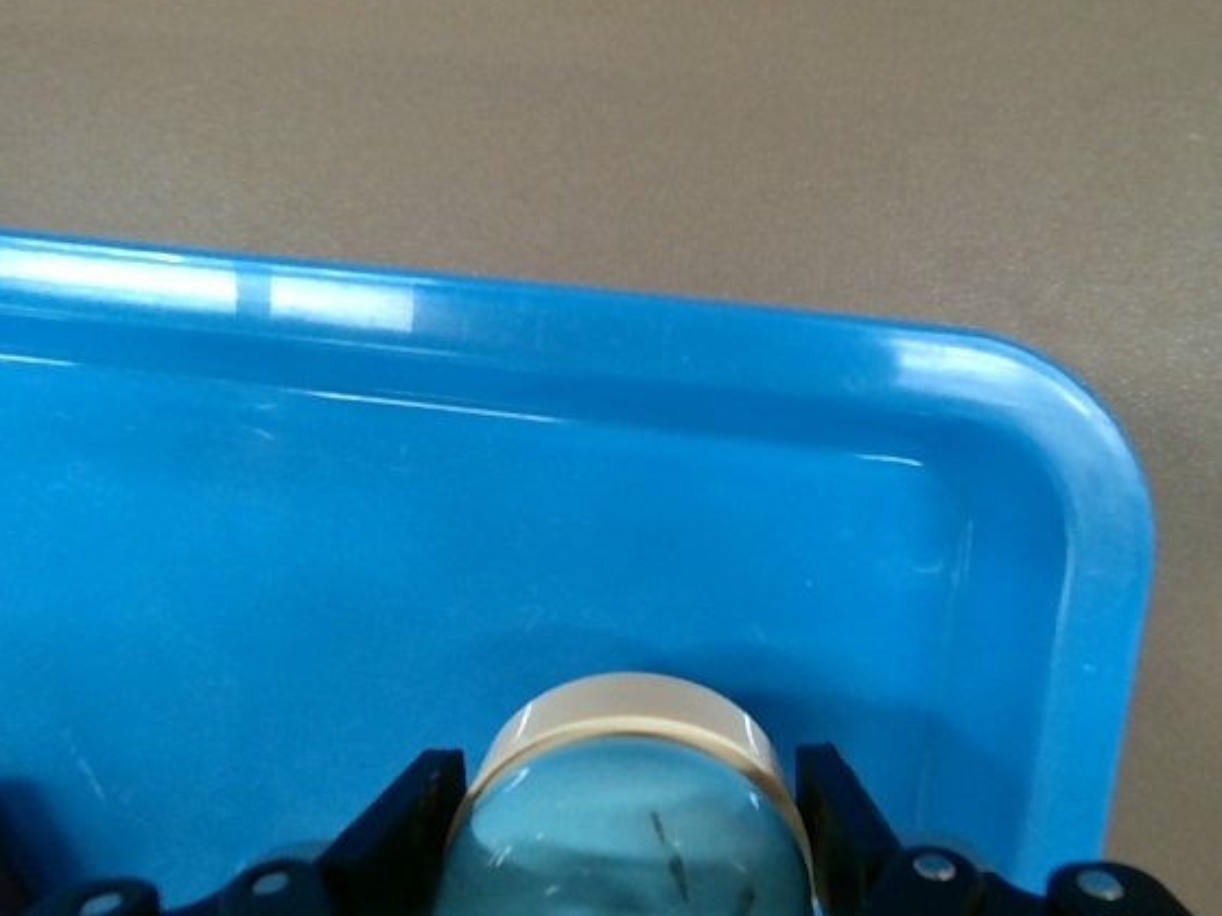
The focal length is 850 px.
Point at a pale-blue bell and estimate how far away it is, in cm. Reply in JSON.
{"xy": [628, 842], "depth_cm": 11.5}
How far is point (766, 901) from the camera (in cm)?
11.7
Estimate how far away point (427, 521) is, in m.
0.176
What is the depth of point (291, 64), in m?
0.169
